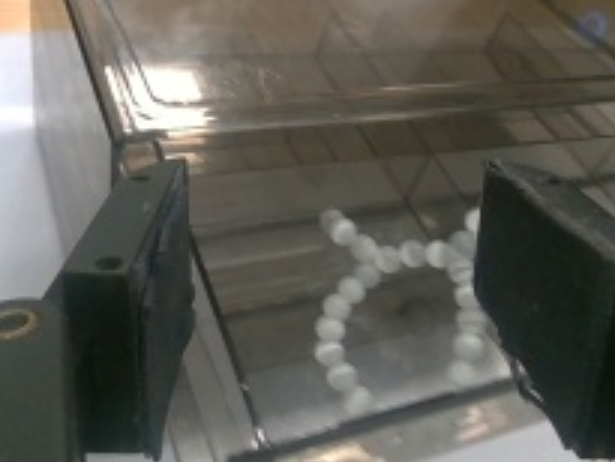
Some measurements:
- What depth does the camera see pixel column 187, row 28 at? [cm]
- 15.9 cm.
- Camera-to-pixel column 613, row 157 range? [cm]
- 21.3 cm.
- Which one is closer up, pixel column 82, row 295 or pixel column 7, row 88?
- Pixel column 82, row 295.
- Compute the depth of pixel column 535, row 25 in camera coordinates. [cm]
- 21.3 cm.
